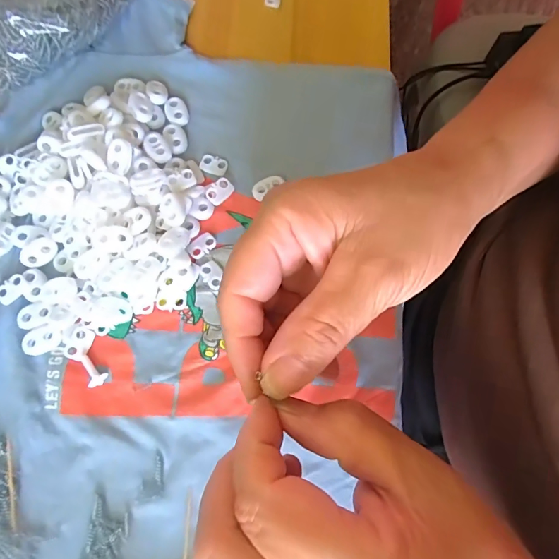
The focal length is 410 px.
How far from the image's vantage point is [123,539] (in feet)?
0.69

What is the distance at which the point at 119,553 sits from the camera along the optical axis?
209 millimetres

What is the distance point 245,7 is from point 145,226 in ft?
0.87

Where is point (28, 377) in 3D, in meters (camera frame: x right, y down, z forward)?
(-0.144, 0.056, 0.235)

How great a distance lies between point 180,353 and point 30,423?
89 millimetres

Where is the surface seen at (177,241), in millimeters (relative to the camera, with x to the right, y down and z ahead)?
(-61, -23, 246)

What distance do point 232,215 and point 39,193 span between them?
121mm

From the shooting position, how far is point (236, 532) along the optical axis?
12.2 centimetres

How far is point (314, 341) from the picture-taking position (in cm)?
14.2

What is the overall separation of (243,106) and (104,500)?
25.8 cm

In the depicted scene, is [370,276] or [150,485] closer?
[370,276]

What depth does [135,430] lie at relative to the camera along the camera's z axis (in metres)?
0.23

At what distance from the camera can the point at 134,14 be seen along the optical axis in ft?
1.02

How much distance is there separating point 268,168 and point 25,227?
159mm

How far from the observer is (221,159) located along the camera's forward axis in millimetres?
275

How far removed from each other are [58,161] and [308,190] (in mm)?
191

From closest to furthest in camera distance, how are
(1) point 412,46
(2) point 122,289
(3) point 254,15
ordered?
(2) point 122,289
(3) point 254,15
(1) point 412,46

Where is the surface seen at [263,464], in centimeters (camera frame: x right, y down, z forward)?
(-0.5, 5.8, 12.7)

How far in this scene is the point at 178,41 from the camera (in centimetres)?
30.1

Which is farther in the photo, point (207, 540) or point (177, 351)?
point (177, 351)

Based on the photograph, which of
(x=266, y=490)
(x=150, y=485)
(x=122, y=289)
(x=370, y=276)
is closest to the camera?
(x=266, y=490)

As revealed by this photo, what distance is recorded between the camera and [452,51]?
2.273 ft
